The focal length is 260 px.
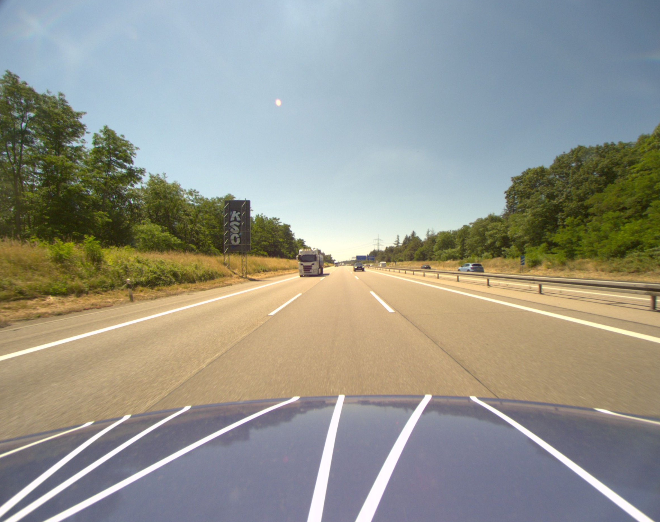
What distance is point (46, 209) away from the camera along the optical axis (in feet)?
78.9

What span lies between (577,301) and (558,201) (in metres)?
49.6

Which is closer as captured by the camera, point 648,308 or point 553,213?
point 648,308

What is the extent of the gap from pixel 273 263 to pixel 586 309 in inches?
1696

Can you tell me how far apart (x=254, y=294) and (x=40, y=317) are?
798cm

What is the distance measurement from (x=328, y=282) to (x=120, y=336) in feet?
53.0

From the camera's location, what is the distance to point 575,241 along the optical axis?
108 feet

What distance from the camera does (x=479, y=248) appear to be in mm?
72206

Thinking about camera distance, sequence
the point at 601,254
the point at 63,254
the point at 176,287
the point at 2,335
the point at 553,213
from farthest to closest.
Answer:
the point at 553,213, the point at 601,254, the point at 176,287, the point at 63,254, the point at 2,335

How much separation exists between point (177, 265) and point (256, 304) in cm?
1233

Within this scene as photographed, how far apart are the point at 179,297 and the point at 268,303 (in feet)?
22.5

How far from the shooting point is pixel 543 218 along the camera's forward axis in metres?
46.5

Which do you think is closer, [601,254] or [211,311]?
[211,311]

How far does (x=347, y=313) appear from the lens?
854cm

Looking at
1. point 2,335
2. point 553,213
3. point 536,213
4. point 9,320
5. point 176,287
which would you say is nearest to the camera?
point 2,335

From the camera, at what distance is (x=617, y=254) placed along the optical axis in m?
27.2

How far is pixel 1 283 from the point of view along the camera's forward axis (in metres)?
10.1

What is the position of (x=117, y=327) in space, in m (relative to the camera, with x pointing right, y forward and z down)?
(-6.16, 7.70, 1.95)

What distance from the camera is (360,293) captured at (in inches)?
551

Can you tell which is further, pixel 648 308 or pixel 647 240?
pixel 647 240

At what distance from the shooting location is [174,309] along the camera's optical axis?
10.7 metres

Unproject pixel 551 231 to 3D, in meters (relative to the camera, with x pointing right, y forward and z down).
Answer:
(40.61, 45.14, -5.46)

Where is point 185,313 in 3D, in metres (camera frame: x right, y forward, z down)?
(-5.30, 9.66, 1.95)
